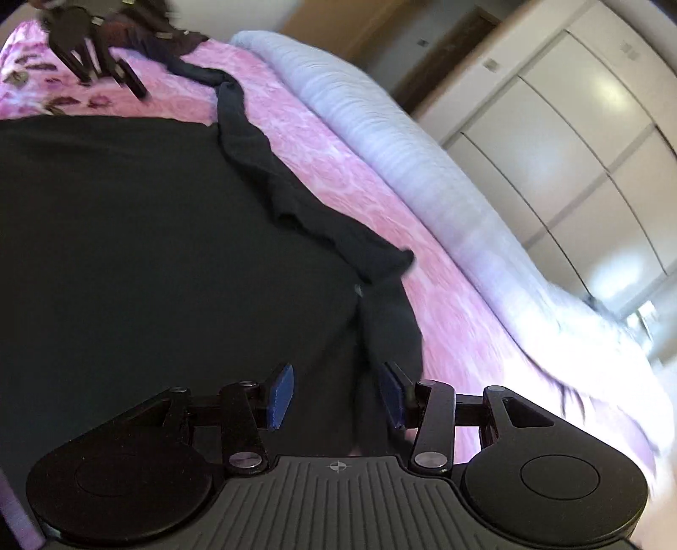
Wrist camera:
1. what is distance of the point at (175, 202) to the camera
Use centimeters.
26.5
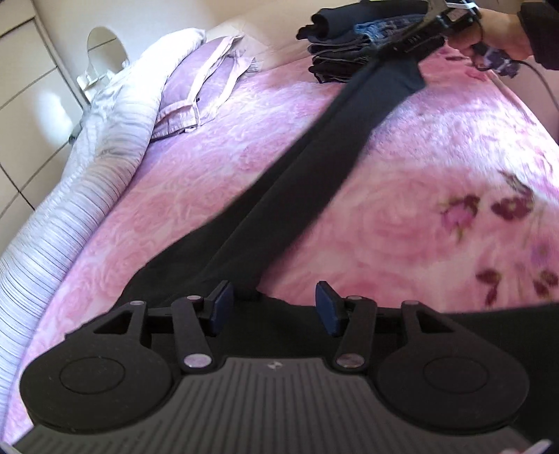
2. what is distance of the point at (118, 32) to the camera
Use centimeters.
95.6
